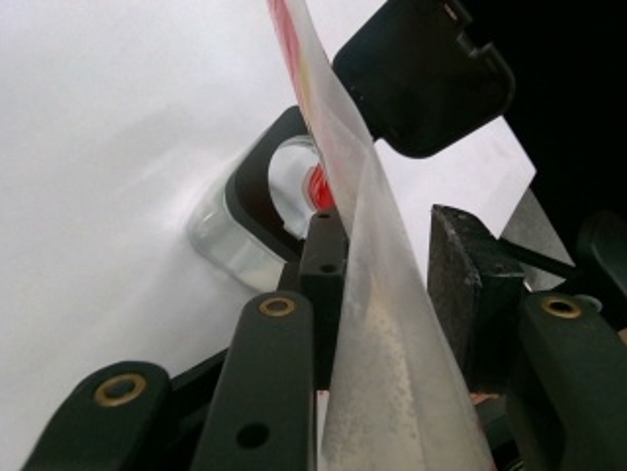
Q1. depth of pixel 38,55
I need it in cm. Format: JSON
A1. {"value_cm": 23.9}

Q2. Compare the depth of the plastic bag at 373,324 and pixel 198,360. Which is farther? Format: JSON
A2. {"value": "pixel 198,360"}

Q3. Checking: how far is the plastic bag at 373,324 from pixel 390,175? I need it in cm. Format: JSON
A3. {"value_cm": 29.0}

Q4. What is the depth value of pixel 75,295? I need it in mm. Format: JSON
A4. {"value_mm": 222}

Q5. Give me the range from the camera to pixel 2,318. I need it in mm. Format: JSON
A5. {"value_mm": 205}

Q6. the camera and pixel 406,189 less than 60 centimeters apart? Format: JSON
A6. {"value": true}

